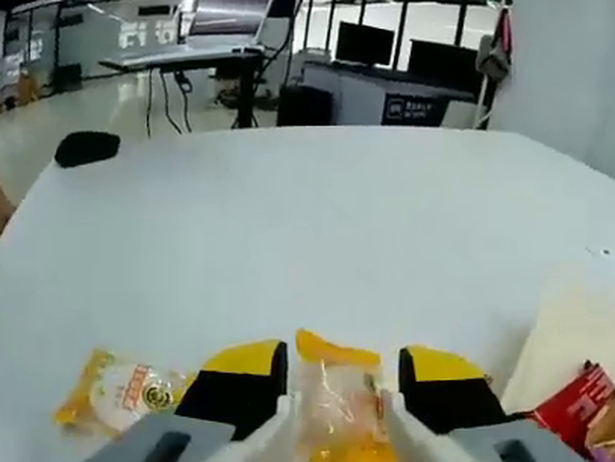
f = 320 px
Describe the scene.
A gripper with black and yellow fingertips is over a large white table, with a small wrapped packet between its fingers. Other packaged items lie near the bottom corners, and a black object sits at the table's far left edge. Behind the table is a bright room with desks and dark monitors.
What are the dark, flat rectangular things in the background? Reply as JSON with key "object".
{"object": "monitors"}
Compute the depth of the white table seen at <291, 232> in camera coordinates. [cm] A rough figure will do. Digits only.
26
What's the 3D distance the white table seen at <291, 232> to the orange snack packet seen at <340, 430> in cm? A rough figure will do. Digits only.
17
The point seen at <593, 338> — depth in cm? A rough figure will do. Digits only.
15
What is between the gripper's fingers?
A clear and orange snack packet
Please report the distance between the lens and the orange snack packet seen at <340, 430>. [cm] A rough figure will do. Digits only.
10
